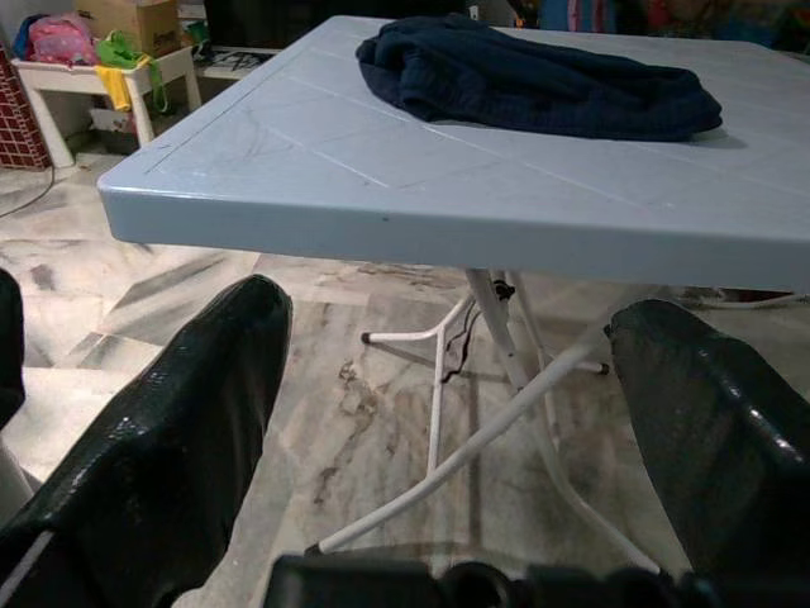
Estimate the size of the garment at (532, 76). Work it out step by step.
Actual span ≈ 34.3 cm
Opposite edges: (360, 59), (710, 95)
Span in the image = √((710 - 360)² + (95 - 59)²) = 352 px
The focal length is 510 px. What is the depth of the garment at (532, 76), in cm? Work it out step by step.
Depth = focal length × actual span / span in the image = 510 × 34.3 / 352 = 49.7 cm
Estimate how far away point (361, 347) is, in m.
1.279
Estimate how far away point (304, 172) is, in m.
0.379
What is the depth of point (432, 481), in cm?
79.4
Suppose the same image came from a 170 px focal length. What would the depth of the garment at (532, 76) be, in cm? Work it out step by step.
Depth = focal length × actual span / span in the image = 170 × 34.3 / 352 = 16.6 cm
